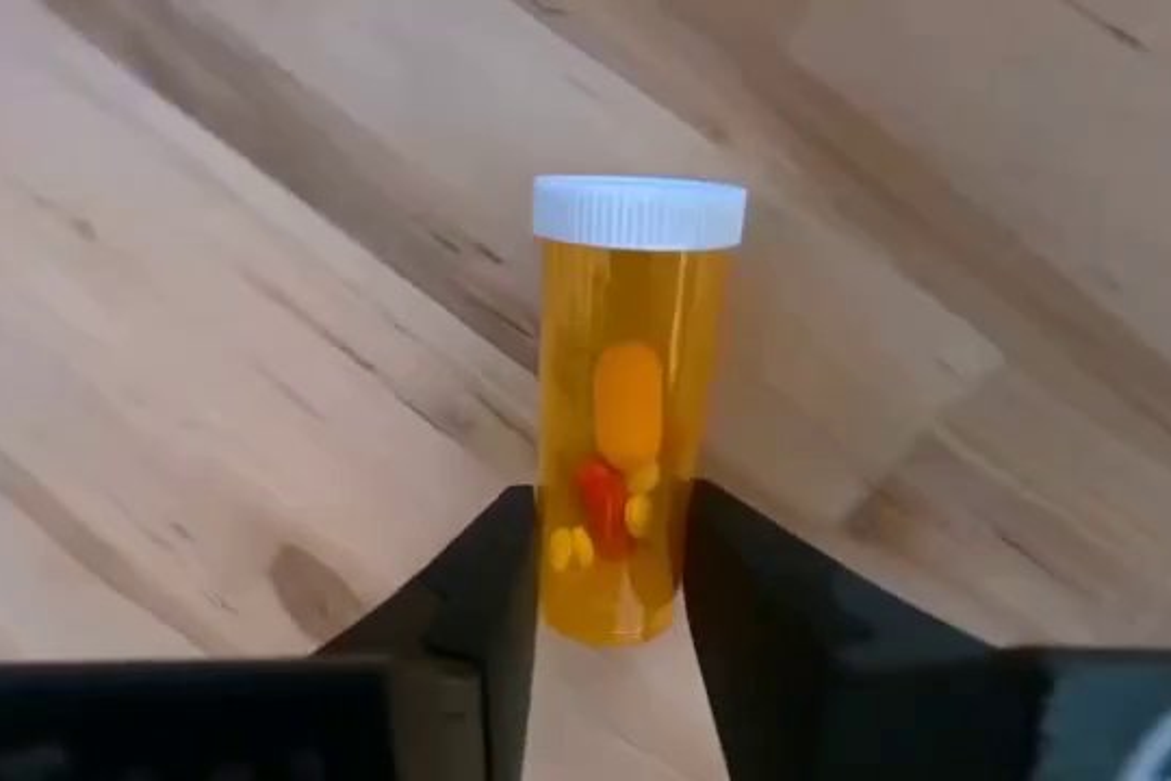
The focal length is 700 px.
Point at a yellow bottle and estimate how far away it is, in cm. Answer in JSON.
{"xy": [636, 235], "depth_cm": 8.3}
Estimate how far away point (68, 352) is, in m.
0.138
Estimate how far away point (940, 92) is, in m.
0.087
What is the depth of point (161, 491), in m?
0.140
